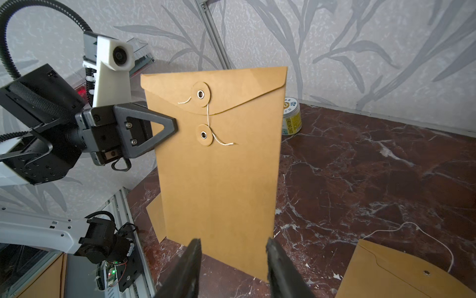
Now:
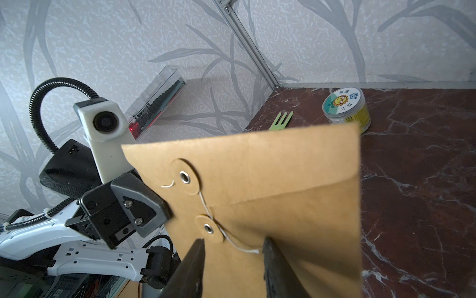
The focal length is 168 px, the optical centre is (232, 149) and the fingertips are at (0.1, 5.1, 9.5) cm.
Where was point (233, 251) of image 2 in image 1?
[215, 152]
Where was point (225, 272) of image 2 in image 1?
[204, 173]
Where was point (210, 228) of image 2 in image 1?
[205, 134]
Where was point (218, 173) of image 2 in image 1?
[224, 90]
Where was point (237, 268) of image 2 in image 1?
[215, 166]
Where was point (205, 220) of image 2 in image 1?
[204, 127]
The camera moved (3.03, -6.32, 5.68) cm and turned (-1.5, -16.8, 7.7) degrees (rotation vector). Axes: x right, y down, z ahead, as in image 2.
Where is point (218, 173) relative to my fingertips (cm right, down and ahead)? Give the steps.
Same point in image 1: (224, 90)
Lens distortion: small, but non-square pixels can throw off triangulation
Estimated depth ≈ 8.7 cm
Right of the camera ≈ -0.7 cm
Down from the camera ≈ 1.1 cm
Offset = (right, down, depth) - fingertips = (-0.7, 1.1, 8.7) - (0.1, 5.1, 9.5) = (-0.8, -4.0, -0.8) cm
Is that point where the fingertips would close? no
